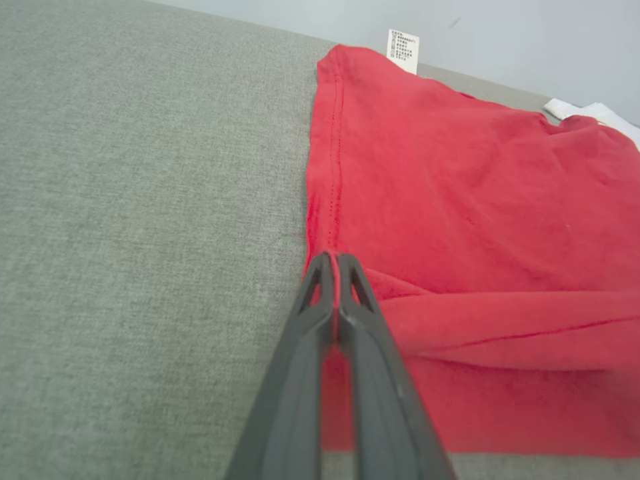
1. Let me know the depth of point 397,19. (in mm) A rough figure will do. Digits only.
444
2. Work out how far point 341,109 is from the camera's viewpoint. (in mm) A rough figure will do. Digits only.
204
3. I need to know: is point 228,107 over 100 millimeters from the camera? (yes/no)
Yes
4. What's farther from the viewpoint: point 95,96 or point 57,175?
point 95,96
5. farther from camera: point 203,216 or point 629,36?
point 629,36
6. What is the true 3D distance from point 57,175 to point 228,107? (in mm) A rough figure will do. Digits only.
92
